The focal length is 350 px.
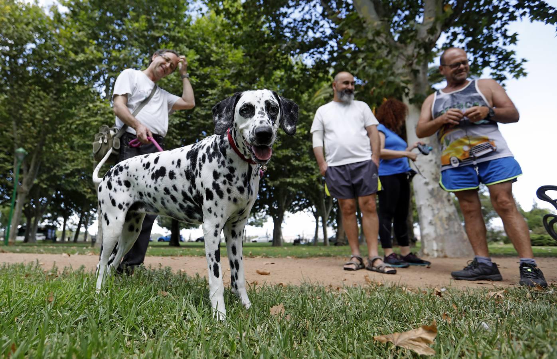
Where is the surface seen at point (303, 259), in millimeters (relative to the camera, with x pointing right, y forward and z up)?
(595, 8273, -1870)

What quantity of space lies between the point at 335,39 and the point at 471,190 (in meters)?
7.71

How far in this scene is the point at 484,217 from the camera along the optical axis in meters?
4.84

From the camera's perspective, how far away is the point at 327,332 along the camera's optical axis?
2178 mm

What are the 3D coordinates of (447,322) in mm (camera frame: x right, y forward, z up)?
(1067, 2229, -905)

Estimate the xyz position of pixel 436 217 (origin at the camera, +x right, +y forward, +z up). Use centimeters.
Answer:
(366, 814, -88)

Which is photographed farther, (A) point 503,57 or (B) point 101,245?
(A) point 503,57

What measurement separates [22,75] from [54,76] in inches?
63.9

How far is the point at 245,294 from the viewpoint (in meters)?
3.00

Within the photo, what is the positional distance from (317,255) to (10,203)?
30.8 metres

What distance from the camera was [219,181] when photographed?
9.42ft

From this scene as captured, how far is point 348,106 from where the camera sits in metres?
5.75

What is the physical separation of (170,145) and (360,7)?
1258cm

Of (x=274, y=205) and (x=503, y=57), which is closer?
(x=503, y=57)

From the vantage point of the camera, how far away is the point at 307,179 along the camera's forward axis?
23.0 meters

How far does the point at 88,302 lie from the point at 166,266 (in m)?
2.38

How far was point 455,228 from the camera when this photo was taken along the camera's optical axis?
8.05 metres

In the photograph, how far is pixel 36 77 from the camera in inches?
772

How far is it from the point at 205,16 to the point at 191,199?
67.6 feet

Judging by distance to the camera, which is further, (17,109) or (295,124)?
(17,109)

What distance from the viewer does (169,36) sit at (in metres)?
18.7

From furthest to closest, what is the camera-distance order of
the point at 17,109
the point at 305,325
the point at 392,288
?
the point at 17,109
the point at 392,288
the point at 305,325

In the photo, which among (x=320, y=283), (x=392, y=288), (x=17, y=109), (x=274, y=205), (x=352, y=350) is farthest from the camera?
(x=274, y=205)
